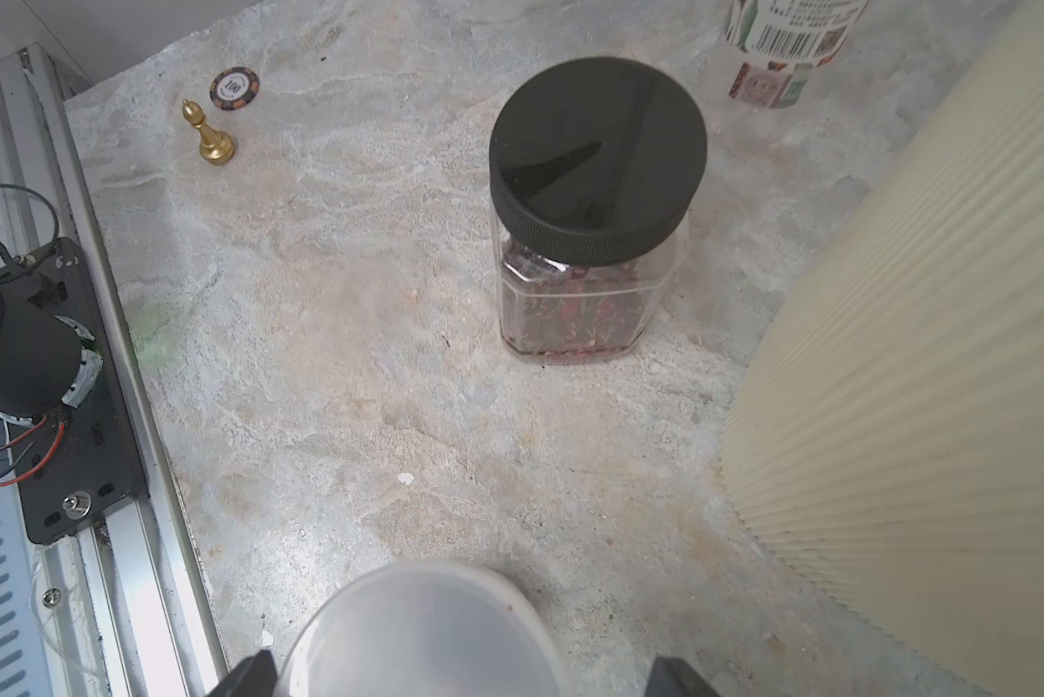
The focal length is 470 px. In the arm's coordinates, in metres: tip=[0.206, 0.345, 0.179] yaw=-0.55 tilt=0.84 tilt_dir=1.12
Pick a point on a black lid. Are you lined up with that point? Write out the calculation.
Black lid: at (594, 157)
Going straight down, the gripper lands at: (495, 634)
Offset right in the image ≈ 0.048 m
Offset up in the image ≈ 0.172 m
Image right, in the arm's axes = (cos(yaw), sin(yaw)) = (cos(-0.55), sin(-0.55)) = (0.853, -0.523)
Image up, in the arm's axes = (-sin(yaw), cos(yaw)) = (0.523, 0.853)
Move = offset right × image right + offset up × image up = 0.048 × (0.853, -0.523) + 0.172 × (0.523, 0.853) = (0.131, 0.122) m
Target = tip + move = (0.206, 0.345) + (0.131, 0.122) = (0.337, 0.467) m
Distance to move = √(0.131² + 0.122²) = 0.179 m
Lined up (within 0.02 m)? 0.179 ≥ 0.02, so no
